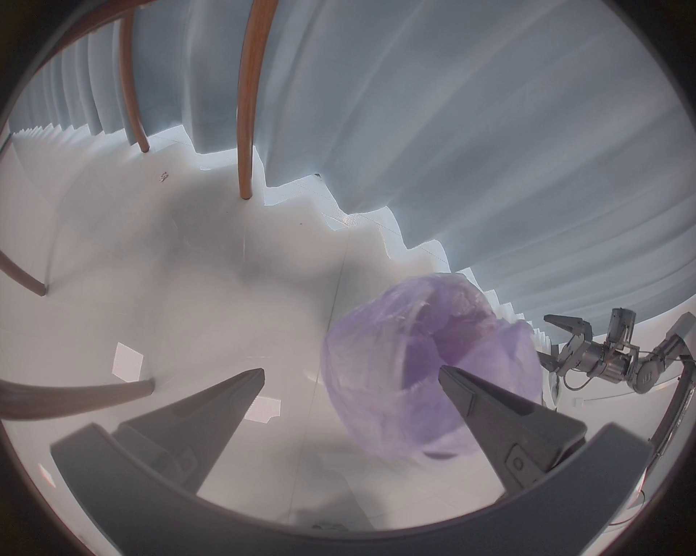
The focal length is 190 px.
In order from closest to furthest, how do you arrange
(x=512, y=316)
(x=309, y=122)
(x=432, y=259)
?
(x=309, y=122), (x=432, y=259), (x=512, y=316)

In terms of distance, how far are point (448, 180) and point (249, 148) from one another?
38.6cm

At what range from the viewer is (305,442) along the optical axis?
0.943 ft

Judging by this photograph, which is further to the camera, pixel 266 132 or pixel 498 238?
pixel 498 238

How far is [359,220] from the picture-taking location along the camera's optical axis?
0.496 meters

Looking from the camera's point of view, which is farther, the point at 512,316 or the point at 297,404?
the point at 512,316

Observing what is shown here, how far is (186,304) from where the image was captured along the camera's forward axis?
0.271 metres

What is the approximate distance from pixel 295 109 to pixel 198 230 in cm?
28.9

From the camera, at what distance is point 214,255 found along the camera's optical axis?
12.47 inches

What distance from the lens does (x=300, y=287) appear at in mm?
375

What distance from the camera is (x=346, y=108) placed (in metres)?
0.262

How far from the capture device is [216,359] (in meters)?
0.271

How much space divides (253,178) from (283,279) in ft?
0.871

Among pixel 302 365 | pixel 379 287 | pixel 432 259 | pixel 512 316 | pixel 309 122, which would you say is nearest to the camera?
pixel 309 122

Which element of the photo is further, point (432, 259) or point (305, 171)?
point (432, 259)

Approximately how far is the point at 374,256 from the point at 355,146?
10.32 inches

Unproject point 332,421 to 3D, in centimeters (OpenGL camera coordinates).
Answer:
(-2.8, -28.8, -32.3)

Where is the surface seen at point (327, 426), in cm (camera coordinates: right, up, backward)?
(-3.7, -29.7, -31.4)

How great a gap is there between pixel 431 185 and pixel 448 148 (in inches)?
3.67

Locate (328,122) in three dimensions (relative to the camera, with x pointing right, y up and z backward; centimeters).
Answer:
(-3.3, 28.2, -28.2)

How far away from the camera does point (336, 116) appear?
27.3 cm

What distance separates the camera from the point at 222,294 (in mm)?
306

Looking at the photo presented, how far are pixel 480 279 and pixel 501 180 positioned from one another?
1.703 feet
